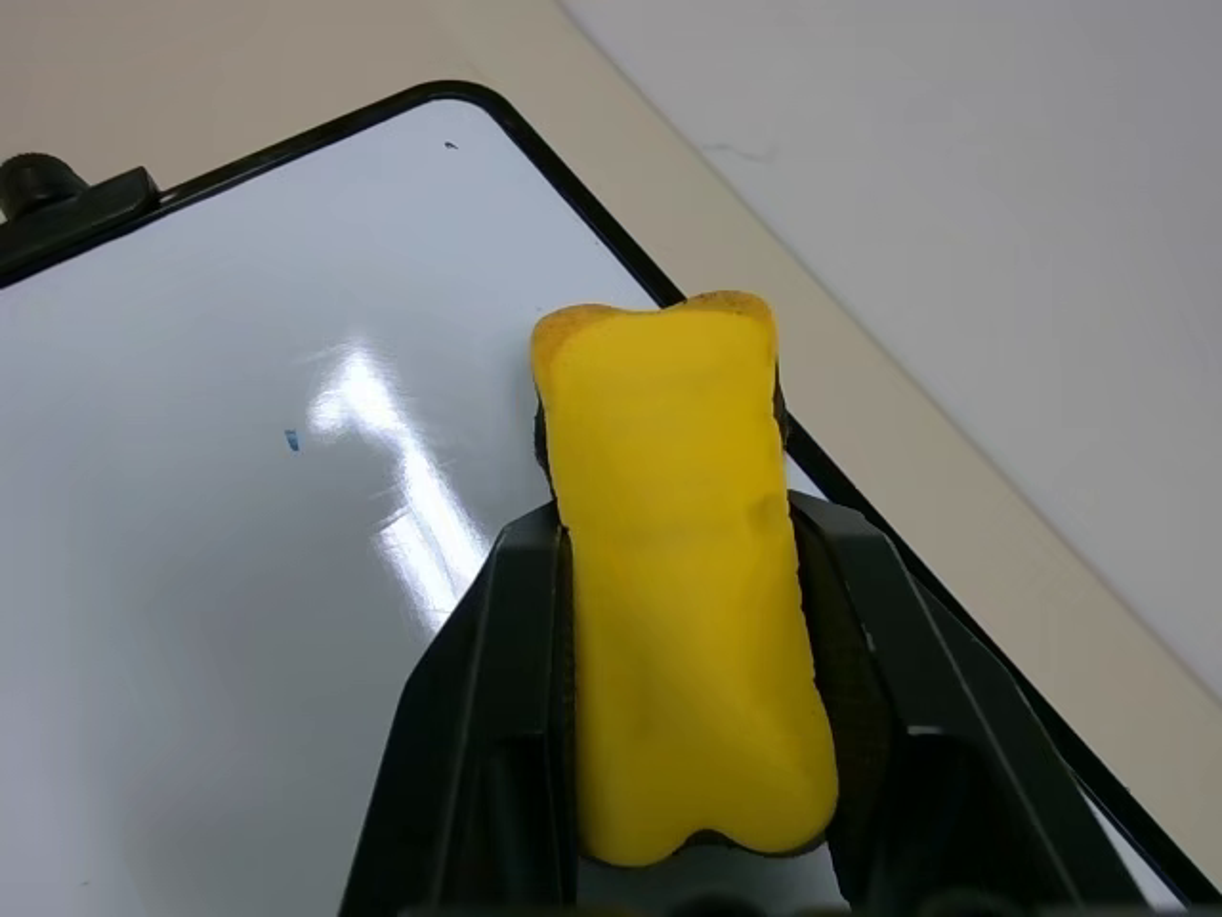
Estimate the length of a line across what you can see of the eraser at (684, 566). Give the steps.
True size ≈ 5.7 cm
Endpoints: (658, 312), (712, 831)
Size in the image = √((712 − 658)² + (831 − 312)²) = 522 px
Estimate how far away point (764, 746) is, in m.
0.070
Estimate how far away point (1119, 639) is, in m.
0.133
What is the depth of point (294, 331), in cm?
12.0
